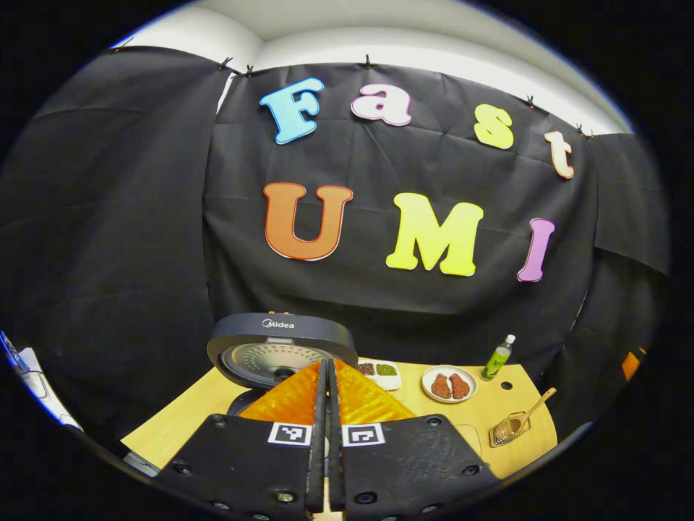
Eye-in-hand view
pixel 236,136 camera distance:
0.690 metres
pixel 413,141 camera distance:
0.668 metres
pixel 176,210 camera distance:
0.608 metres
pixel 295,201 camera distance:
0.743 metres
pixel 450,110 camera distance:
0.611 metres
